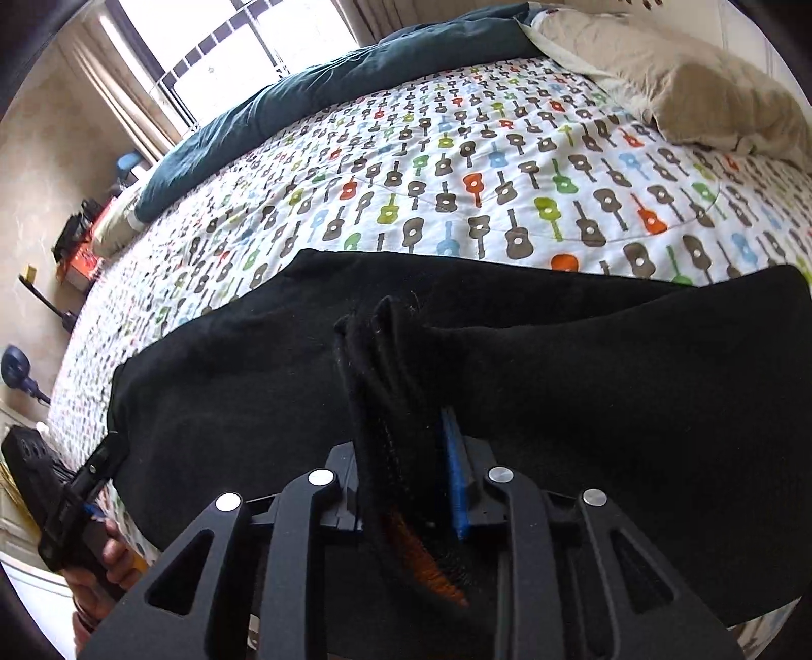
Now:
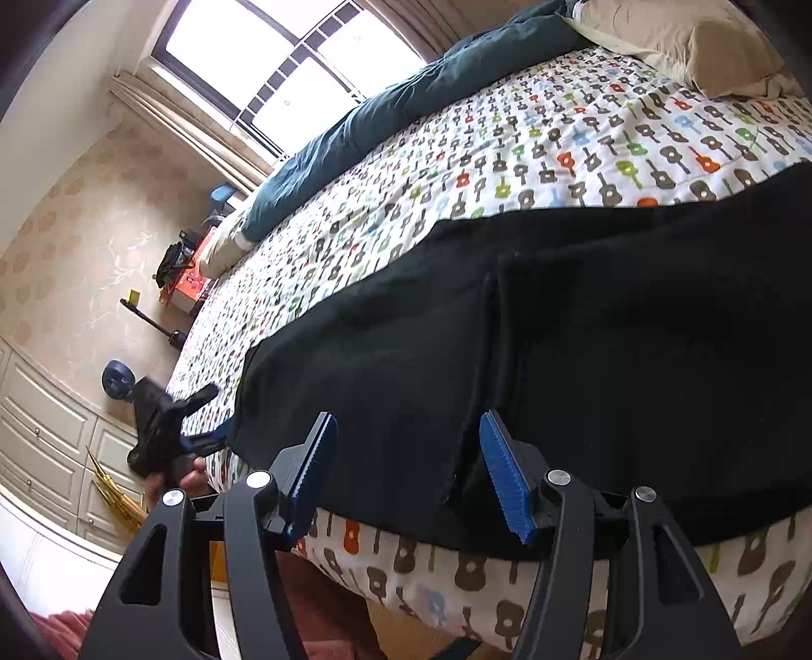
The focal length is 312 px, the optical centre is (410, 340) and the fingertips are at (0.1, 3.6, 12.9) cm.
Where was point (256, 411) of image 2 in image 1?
[129, 442]
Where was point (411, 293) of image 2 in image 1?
[259, 342]
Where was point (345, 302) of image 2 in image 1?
[194, 341]
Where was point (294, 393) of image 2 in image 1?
[151, 437]
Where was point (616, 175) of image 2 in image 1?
[532, 216]
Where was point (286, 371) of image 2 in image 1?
[143, 410]
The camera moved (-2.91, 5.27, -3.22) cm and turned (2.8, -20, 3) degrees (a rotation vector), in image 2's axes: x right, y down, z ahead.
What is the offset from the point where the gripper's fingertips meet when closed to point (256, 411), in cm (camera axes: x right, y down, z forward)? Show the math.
Same point in image 1: (129, 442)
Lens distortion: too large to triangulate
Depth ≈ 30.7 cm
Right of the camera ≈ -16.9 cm
Down from the camera ≈ 7.9 cm
Offset = (right, down, depth) − fingertips = (-16.9, 7.9, 30.7) − (0.1, 3.6, 12.9) = (-17.0, 4.3, 17.8) cm
If I closed now, would that point be between the fingertips? no
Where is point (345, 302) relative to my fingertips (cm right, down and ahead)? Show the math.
Same point in image 1: (194, 341)
Lens distortion: large, but it has little effect on this depth
Corrected for the turn = (194, 341) rotated by (-2.8, 20, -3) degrees = (329, 362)
Disparity in y = 362 − 302 = 60 px
Pixels from centre = 362 − 340 = 22 px
Depth = (focal length × move down − pixels from centre × move ahead) ÷ disparity = (312 × 5.27 − 22 × (-3.22)) ÷ 60 = (1644.24 − (-70.84)) ÷ 60 = 1715.08 ÷ 60 = 28.6 cm
Right of the camera = (x − centre x) × depth ÷ focal length = (345 − 410) × 28.6 ÷ 312 = -6.0 cm
Down from the camera = (y − centre y) × depth ÷ focal length = (302 − 340) × 28.6 ÷ 312 = -3.5 cm
Offset = (right, down, depth) − fingertips = (-6.0, -3.5, 28.6) − (0.1, 3.6, 12.9) = (-6.1, -7.1, 15.7) cm
If I closed now, would that point be between the fingertips? no
